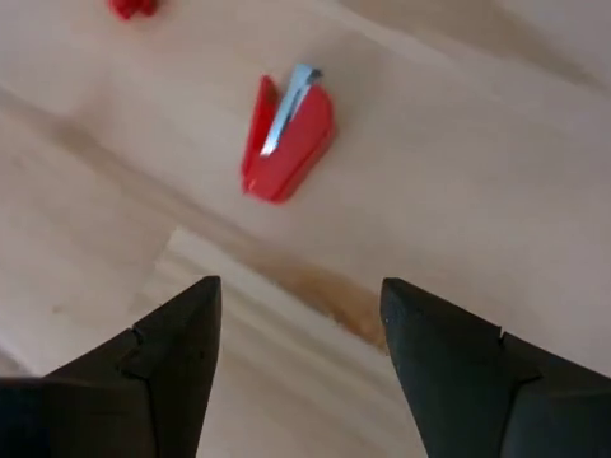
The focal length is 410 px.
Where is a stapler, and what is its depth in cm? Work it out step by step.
Location: (287, 134)
Edges: (275, 202), (306, 66)
Size in the image = √((306 - 275)² + (202 - 66)²) = 139 px
Actual size ≈ 4.5 cm
Depth = focal length · actual size / size in the image = 410 · 4.5 / 139 = 13.3 cm
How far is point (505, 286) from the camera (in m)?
0.130
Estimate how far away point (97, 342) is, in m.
0.163
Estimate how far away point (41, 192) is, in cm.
16.7
